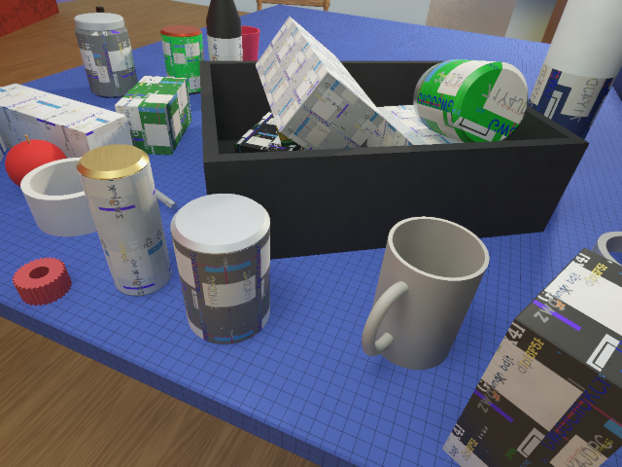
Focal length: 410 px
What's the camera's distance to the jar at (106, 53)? 711 millimetres
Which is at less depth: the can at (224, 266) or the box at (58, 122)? the can
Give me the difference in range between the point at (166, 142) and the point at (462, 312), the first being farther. 285 millimetres
